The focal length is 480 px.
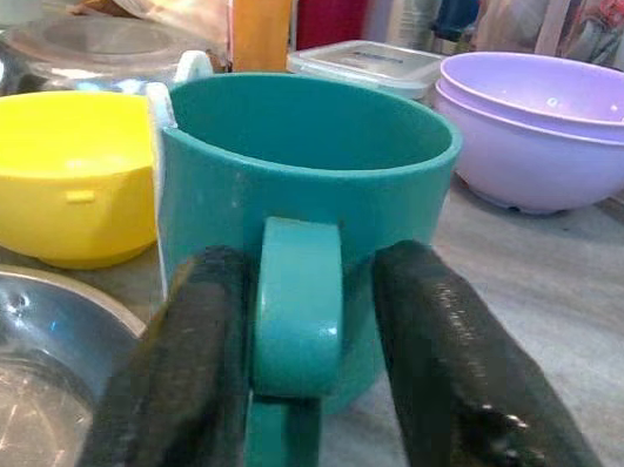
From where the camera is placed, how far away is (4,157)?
0.724ft

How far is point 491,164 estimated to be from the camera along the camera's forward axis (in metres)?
0.271

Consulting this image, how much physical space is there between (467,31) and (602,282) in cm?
31.2

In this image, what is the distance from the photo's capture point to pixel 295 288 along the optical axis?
0.082m

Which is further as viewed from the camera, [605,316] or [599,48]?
[599,48]

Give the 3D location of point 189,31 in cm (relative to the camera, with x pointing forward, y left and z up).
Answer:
(37.7, 9.7, 16.1)

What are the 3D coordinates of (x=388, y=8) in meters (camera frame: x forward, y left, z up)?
(0.553, -0.087, 0.259)

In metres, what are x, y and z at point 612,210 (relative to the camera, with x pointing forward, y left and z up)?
(0.312, -0.194, 0.015)

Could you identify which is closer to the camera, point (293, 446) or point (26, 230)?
point (293, 446)

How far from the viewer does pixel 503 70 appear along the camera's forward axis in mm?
337

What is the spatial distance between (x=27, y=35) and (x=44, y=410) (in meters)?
0.294

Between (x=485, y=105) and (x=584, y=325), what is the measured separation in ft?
0.396

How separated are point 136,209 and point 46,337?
2.34 inches

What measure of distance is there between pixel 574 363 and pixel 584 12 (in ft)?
1.010

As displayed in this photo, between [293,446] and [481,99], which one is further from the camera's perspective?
[481,99]

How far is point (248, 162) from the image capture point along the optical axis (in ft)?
0.306

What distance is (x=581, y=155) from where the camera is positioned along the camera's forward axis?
0.245 meters

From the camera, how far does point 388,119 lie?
6.44 inches

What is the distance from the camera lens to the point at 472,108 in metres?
0.262

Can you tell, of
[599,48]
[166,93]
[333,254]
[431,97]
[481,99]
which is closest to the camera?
[333,254]

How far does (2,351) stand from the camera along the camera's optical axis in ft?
0.470

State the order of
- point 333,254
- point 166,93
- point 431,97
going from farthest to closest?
point 431,97
point 166,93
point 333,254

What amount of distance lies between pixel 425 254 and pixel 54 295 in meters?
0.116
